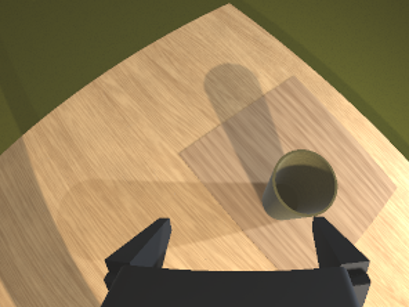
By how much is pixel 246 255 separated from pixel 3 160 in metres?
0.390

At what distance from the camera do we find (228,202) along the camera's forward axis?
14.47 inches

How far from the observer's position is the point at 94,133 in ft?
1.299

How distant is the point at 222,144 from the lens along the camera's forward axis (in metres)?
0.399

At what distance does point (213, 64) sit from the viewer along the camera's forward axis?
1.488 ft

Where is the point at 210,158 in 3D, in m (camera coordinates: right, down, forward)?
(0.009, 0.007, 0.390)

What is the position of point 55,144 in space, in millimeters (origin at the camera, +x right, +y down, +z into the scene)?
(-224, -12, 386)

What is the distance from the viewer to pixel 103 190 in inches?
14.40

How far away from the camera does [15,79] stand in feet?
4.285

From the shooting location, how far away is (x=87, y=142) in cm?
39.0

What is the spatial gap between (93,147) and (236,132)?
210 millimetres

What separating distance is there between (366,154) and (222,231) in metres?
0.264

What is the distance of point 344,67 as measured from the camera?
57.24 inches

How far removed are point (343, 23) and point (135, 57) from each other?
1.732 metres

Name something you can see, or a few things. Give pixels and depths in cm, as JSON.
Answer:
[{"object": "cup", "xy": [300, 186], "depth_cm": 35.6}]
